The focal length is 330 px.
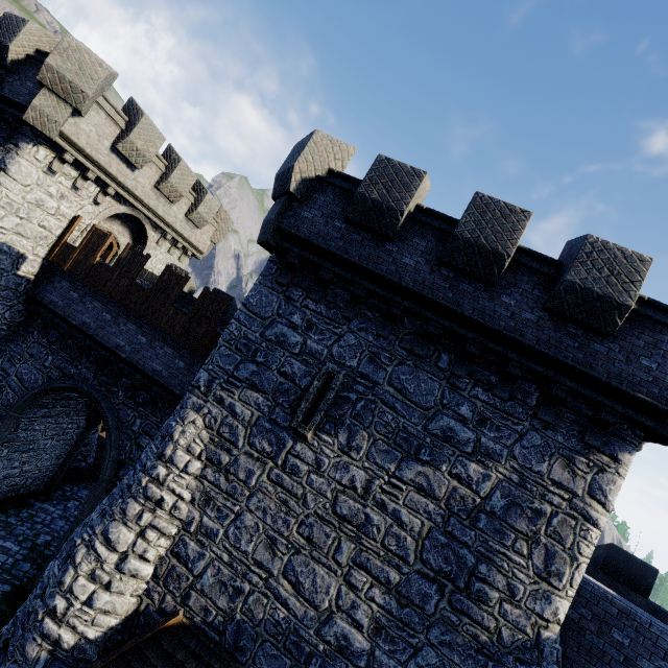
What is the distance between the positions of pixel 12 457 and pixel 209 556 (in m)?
12.2

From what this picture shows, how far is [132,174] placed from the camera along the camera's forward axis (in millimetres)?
14711

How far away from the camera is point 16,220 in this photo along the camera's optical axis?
12.3m

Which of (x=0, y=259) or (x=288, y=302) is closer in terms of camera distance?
(x=288, y=302)

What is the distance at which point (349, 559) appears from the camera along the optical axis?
7.40m

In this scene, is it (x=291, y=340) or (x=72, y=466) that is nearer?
(x=291, y=340)

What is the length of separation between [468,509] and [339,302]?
5.61 m

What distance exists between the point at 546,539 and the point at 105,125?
750 inches

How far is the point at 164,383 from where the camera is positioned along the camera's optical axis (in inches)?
468

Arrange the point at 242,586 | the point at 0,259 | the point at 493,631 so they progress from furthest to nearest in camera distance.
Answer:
the point at 0,259, the point at 242,586, the point at 493,631

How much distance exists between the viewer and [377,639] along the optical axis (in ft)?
23.0

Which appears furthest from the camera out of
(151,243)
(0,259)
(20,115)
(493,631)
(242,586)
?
(151,243)

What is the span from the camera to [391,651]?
22.7 ft

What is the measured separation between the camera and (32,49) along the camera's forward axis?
11.9 metres

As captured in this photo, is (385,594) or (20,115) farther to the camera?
(20,115)

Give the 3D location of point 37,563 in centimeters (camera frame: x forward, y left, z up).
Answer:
(1280, 1138, -878)

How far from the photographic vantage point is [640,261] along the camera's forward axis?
271 inches

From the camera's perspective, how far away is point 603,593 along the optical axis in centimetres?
771

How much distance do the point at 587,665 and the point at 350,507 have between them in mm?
6296

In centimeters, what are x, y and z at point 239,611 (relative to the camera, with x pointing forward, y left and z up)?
(750, 212, -623)

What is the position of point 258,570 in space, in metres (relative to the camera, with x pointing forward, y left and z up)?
(7.62, 1.73, -5.40)

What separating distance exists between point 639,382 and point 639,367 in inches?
12.0

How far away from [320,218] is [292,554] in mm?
8154
